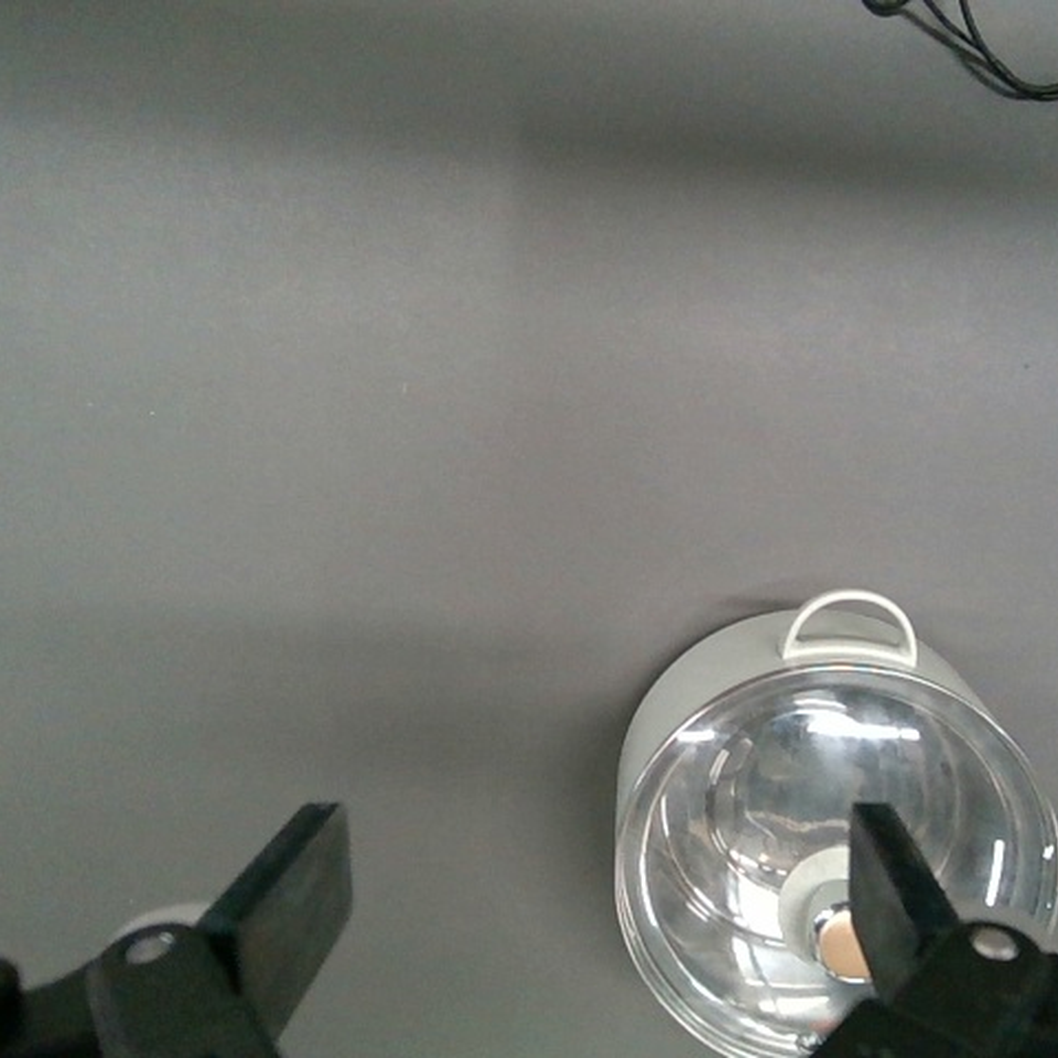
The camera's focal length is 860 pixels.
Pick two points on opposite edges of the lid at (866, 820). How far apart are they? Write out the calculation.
True size ≈ 23.4 cm
Opposite edges: (627, 940), (1015, 746)
Size in pixels = √((1015 − 627)² + (940 − 746)²) = 434 px
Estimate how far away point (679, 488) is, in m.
0.56
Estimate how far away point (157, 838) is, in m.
0.60
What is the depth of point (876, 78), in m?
0.53
